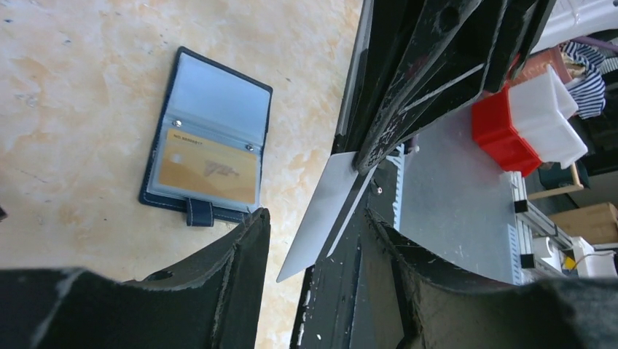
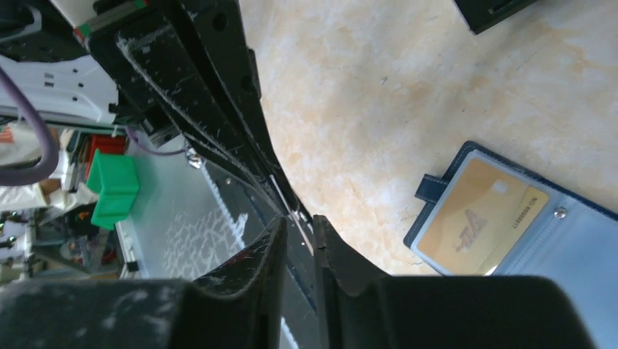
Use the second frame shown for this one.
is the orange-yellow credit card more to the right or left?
right

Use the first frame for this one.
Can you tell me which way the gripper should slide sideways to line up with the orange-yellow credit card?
left

